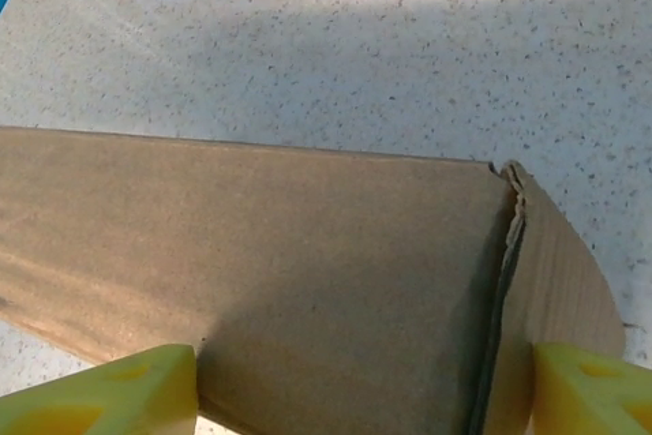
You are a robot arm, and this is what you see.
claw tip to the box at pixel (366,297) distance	1.7 centimetres
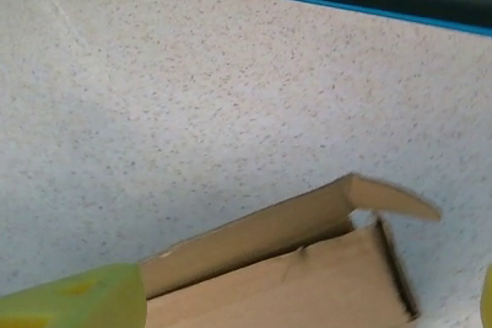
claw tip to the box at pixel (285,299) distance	14.8 centimetres
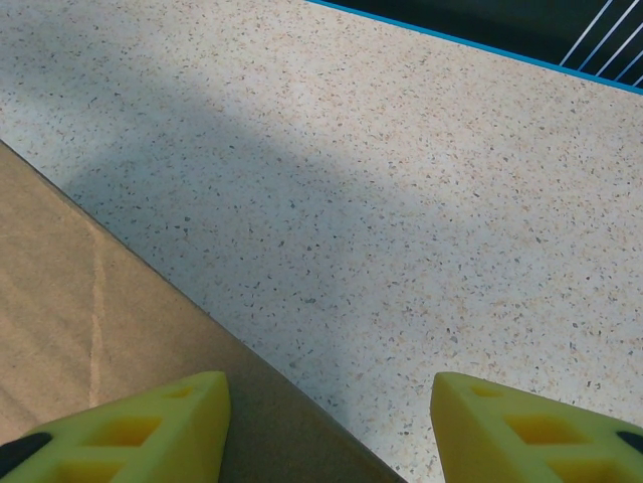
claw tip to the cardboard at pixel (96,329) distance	6.5 centimetres
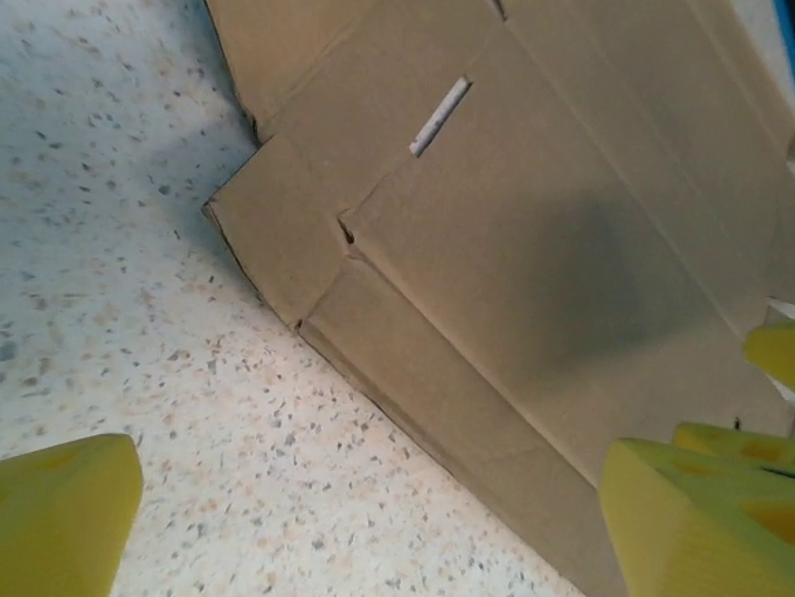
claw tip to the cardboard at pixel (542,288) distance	18.4 centimetres
